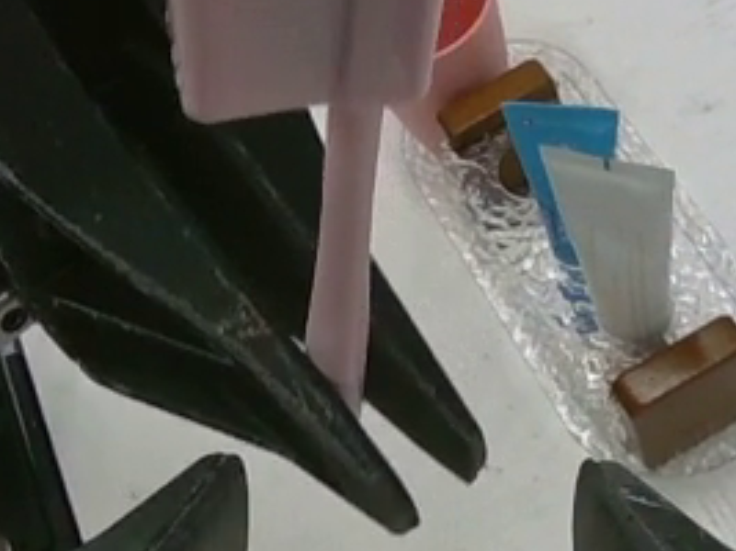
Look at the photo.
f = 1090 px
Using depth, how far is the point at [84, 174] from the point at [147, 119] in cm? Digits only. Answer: 1.6
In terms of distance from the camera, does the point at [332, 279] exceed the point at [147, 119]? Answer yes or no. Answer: No
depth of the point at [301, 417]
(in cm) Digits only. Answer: 17.2
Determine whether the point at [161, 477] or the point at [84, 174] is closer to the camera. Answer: point at [84, 174]
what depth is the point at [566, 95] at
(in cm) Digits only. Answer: 62.4
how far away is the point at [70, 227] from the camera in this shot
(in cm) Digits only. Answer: 16.3
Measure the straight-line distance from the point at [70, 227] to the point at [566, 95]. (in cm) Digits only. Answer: 49.7
